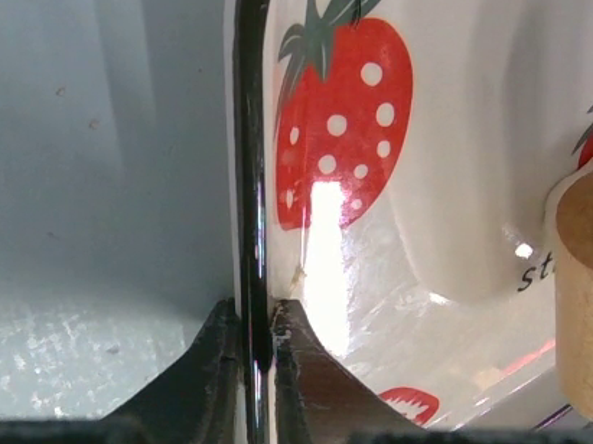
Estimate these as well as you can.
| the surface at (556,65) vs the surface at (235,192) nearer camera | the surface at (235,192) |
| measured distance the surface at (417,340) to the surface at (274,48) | 129 millimetres |
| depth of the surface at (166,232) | 124 millimetres |
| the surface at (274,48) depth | 110 millimetres |
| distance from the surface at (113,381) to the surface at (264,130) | 67 millimetres |
